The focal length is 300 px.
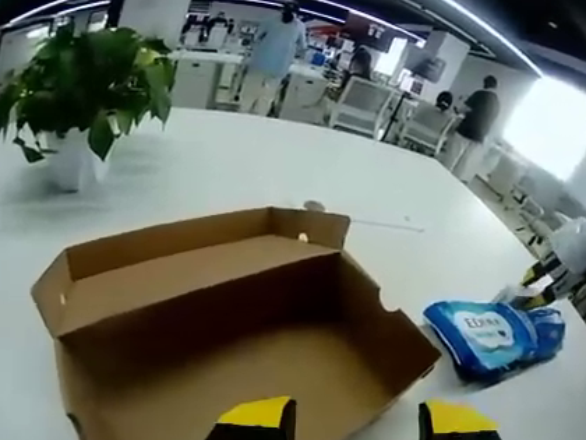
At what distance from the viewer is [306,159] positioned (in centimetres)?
74.0

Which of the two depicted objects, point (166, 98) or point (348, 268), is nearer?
point (348, 268)

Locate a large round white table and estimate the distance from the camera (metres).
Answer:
[317, 182], 0.648 metres

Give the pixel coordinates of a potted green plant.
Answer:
[87, 91]

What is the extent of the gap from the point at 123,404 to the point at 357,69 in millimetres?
2858

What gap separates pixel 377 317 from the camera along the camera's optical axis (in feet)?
0.90

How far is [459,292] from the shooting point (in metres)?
0.44

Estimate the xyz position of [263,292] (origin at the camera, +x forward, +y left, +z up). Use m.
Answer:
(0.276, 0.030, -0.068)

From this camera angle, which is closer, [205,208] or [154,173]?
[205,208]

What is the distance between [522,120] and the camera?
137.78 inches

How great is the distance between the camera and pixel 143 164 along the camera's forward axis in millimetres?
563

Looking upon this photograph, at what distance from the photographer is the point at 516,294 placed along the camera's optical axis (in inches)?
14.50

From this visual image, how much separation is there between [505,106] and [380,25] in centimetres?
293.5

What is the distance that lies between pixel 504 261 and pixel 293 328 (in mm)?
574

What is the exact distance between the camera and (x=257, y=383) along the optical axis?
0.827ft

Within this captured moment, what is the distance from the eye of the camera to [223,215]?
39.3cm

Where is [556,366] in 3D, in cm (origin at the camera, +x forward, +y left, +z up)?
(31.4, -45.8, -25.0)

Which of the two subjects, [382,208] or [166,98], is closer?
[166,98]

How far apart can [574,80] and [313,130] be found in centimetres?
469.3
